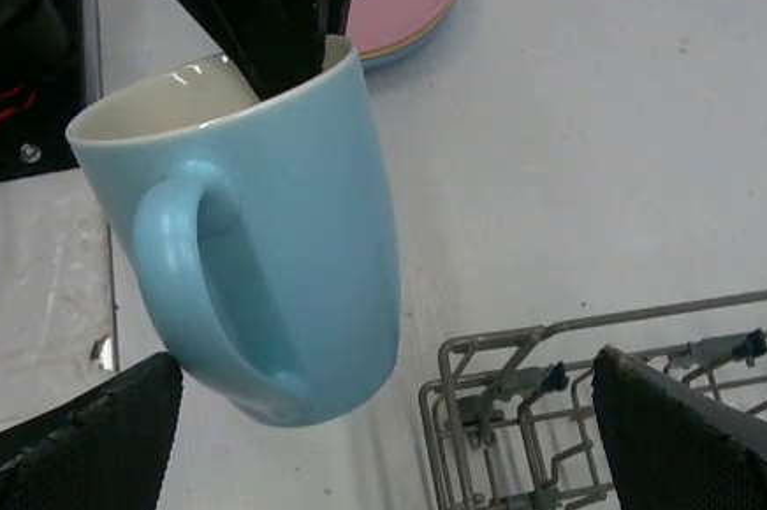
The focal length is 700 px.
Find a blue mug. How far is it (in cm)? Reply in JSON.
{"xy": [248, 204], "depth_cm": 15.8}
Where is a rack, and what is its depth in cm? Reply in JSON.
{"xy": [526, 502], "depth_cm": 39.4}
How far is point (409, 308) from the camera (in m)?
0.456
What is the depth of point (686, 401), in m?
0.110
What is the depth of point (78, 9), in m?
0.525
